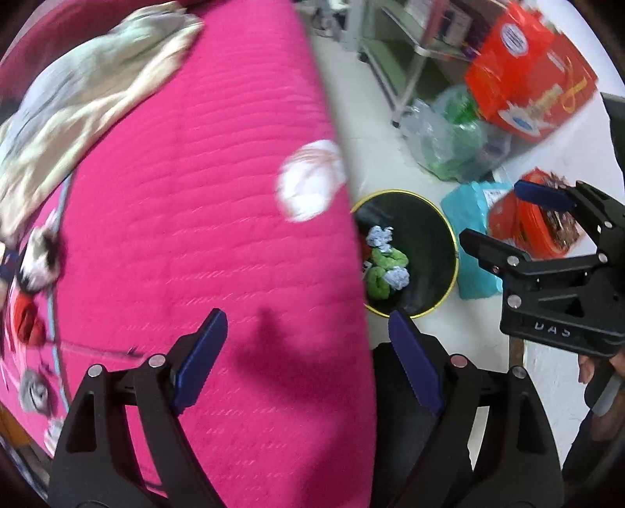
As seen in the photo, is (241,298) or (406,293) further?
(406,293)

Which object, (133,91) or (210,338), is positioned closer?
(210,338)

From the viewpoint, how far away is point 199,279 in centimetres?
15.7

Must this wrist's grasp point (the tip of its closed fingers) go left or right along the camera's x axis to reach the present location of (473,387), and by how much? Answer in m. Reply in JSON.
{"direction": "right", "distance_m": 0.054}

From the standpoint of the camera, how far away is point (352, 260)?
191mm

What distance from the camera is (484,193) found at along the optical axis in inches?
20.34

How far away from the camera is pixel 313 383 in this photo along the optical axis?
150mm

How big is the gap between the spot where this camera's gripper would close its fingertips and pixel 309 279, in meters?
0.039

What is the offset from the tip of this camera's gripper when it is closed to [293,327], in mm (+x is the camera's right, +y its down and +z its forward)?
(-8, 19, 27)

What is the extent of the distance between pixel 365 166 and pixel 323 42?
0.782 meters

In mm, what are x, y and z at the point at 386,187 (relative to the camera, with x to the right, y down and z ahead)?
(246, -188, 695)

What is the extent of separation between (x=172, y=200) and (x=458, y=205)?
70.2 cm

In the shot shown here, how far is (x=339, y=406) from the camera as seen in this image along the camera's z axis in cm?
15.1

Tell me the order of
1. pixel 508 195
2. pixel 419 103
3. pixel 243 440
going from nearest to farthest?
pixel 243 440 → pixel 508 195 → pixel 419 103

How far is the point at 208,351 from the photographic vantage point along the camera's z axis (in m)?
0.089

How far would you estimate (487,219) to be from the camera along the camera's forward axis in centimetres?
49.5

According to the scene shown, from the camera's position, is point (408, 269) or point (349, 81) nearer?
point (408, 269)

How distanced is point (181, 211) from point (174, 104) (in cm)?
13.4

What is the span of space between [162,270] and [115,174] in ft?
0.422

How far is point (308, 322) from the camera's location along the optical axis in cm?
16.0

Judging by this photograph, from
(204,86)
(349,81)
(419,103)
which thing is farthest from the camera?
(349,81)

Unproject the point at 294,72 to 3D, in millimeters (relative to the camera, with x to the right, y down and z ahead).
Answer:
(-13, -196, 216)

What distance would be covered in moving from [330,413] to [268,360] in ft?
0.206

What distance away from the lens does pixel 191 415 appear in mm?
133

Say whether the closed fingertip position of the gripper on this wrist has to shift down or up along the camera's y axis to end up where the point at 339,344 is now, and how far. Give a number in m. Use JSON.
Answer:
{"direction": "down", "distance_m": 0.034}

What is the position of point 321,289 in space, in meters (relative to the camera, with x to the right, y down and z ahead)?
(0.011, 0.029, 0.168)

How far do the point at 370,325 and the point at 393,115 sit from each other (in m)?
0.681
